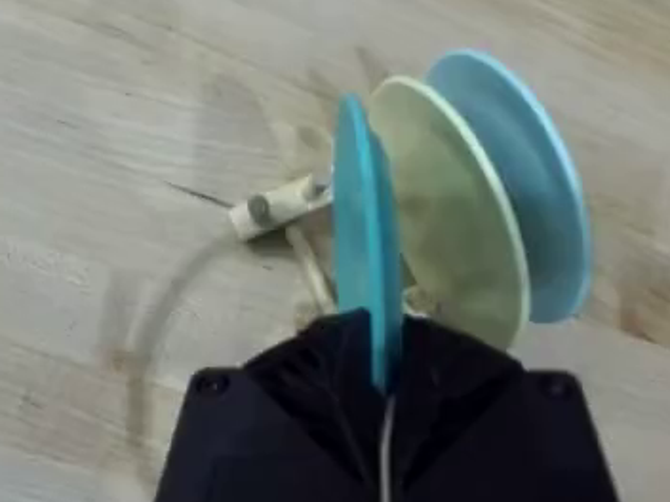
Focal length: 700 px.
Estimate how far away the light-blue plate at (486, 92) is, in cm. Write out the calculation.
Actual size ≈ 9.9 cm
Edge pixels: (469, 50), (579, 305)
Size in the image = √((579 - 469)² + (305 - 50)²) = 278 px
Distance = focal length × actual size / size in the image = 700 × 9.9 / 278 = 24.9 cm
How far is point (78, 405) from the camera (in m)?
0.32
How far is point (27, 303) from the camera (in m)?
0.32
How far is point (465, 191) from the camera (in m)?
0.24
